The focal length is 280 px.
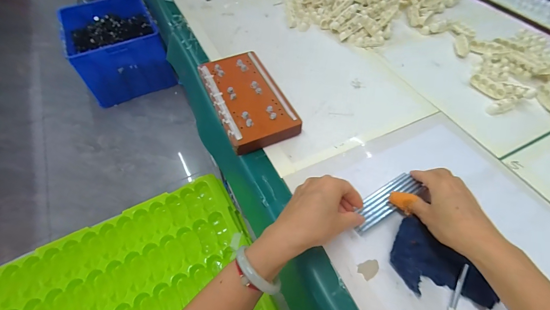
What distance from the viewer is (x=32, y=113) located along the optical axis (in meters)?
1.72

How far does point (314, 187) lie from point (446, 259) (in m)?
0.19

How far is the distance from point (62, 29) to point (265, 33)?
170.4 centimetres

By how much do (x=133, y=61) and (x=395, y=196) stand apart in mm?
1784

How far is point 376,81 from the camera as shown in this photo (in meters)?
0.55

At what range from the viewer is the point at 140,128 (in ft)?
5.41

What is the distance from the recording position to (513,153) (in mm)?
437

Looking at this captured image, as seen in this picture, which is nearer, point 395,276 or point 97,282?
point 395,276

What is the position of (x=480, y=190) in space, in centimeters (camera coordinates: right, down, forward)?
(29.2, 5.1, 39.2)

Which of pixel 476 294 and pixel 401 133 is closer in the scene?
pixel 476 294

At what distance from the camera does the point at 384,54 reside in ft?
1.98

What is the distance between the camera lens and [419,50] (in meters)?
0.61

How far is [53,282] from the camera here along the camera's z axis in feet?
1.56

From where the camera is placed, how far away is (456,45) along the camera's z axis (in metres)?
0.60

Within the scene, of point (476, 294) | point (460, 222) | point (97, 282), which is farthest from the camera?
point (97, 282)

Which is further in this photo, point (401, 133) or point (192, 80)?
point (192, 80)

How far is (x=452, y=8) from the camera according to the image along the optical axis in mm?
713

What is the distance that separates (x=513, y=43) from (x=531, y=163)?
31.5cm

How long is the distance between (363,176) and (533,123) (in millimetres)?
330

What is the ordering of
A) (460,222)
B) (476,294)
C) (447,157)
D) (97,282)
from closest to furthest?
1. (460,222)
2. (476,294)
3. (447,157)
4. (97,282)

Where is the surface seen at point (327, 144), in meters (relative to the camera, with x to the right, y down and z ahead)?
(0.085, -0.018, 0.449)

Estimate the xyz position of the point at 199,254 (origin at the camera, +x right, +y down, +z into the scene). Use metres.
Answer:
(-0.136, 0.177, 0.492)

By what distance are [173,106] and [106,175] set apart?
56.3 cm
